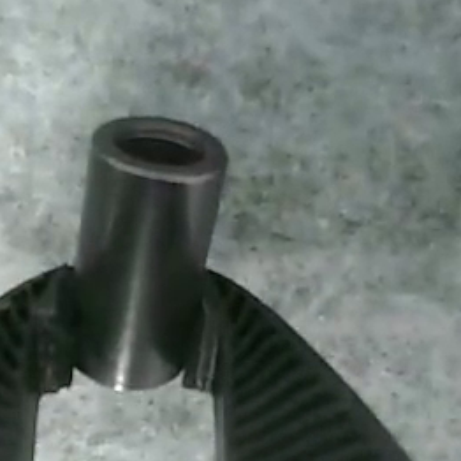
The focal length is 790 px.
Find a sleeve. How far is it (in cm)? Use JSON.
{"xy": [145, 234], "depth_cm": 10.0}
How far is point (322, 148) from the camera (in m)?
0.125
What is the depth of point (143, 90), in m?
0.125
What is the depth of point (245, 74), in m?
0.123
